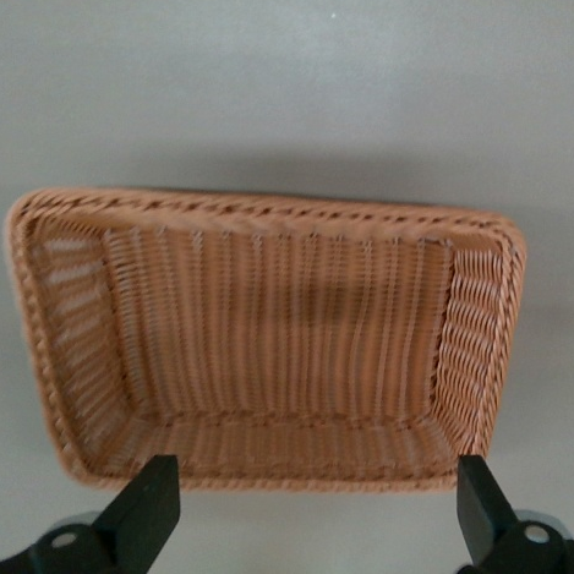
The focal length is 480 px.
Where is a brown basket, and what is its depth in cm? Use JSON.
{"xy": [300, 344], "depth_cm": 40.5}
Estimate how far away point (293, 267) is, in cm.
37.7
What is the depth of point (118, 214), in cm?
30.7
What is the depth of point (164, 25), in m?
0.311
